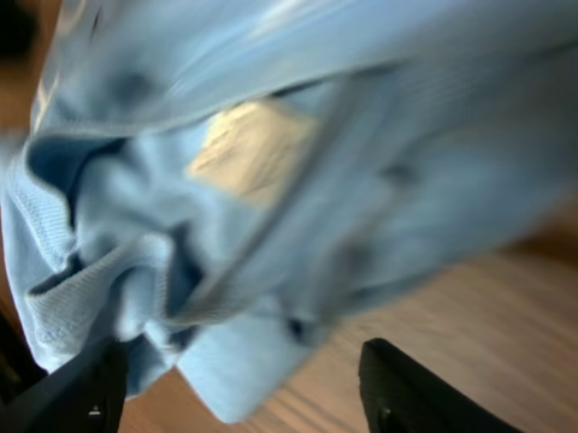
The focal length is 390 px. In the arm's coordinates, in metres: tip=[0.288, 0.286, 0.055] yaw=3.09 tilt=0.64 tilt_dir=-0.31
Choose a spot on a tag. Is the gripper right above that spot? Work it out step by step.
Tag: pixel (247, 136)
Going straight down, the gripper lands at: (343, 271)
Error right in the image ≈ -0.016 m
Error up in the image ≈ 0.050 m
Image right, in the arm's axes = (cos(yaw), sin(yaw)) = (cos(3.09), sin(3.09)) = (-0.999, 0.052)
Image up, in the arm's axes = (-sin(yaw), cos(yaw)) = (-0.052, -0.999)
Move = error right × image right + error up × image up = -0.016 × (-0.999, 0.052) + 0.050 × (-0.052, -0.999) = (0.013, -0.051) m
New position = tip + move = (0.288, 0.286) + (0.013, -0.051) = (0.301, 0.235) m
Length of the move = √(0.013² + (-0.051)²) = 0.053 m
Lined up (within 0.02 m)? 0.053 ≥ 0.02, so no
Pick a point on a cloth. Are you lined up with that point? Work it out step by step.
Cloth: pixel (110, 179)
Going straight down, the gripper lands at: (343, 271)
Error right in the image ≈ -0.074 m
Error up in the image ≈ 0.032 m
Image right, in the arm's axes = (cos(yaw), sin(yaw)) = (cos(3.09), sin(3.09)) = (-0.999, 0.052)
Image up, in the arm's axes = (-sin(yaw), cos(yaw)) = (-0.052, -0.999)
Move = error right × image right + error up × image up = -0.074 × (-0.999, 0.052) + 0.032 × (-0.052, -0.999) = (0.072, -0.036) m
New position = tip + move = (0.288, 0.286) + (0.072, -0.036) = (0.360, 0.250) m
Length of the move = √(0.072² + (-0.036)²) = 0.080 m
Lined up (within 0.02 m)? 0.080 ≥ 0.02, so no
